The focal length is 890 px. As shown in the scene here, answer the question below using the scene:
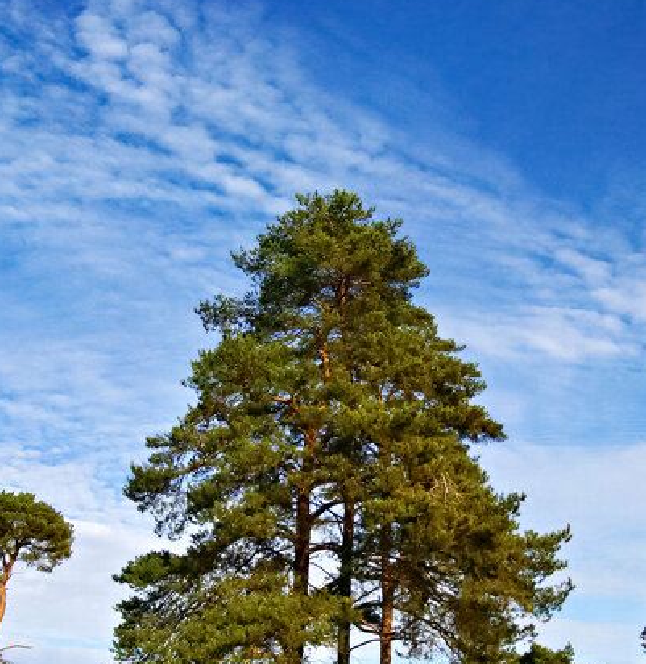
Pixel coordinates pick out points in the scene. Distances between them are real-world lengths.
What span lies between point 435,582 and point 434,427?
4.79m

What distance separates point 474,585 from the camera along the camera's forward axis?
2622 cm

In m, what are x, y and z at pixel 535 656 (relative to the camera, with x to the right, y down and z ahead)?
(7.42, 11.36, 30.69)

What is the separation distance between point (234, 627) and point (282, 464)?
18.8 ft

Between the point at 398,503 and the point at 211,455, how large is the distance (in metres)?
6.05

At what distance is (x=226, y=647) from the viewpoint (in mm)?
23523

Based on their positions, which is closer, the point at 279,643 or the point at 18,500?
the point at 279,643

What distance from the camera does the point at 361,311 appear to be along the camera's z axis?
31.5m

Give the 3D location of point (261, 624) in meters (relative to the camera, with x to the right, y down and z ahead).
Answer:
(-1.65, 7.90, 23.84)

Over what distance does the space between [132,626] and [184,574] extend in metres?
2.23

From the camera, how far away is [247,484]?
27226 mm

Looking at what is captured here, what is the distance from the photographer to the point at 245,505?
26.0m

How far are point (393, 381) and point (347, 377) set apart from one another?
1662 mm

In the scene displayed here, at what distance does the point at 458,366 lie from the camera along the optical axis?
30794 mm

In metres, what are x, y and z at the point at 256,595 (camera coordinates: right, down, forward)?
(-1.83, 7.32, 24.52)

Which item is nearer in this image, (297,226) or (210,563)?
(210,563)

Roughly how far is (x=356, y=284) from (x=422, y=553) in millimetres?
10548

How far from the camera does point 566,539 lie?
91.9ft

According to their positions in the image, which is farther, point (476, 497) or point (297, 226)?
point (297, 226)

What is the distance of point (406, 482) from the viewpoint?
26.9 m

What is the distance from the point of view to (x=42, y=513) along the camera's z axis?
3375 cm
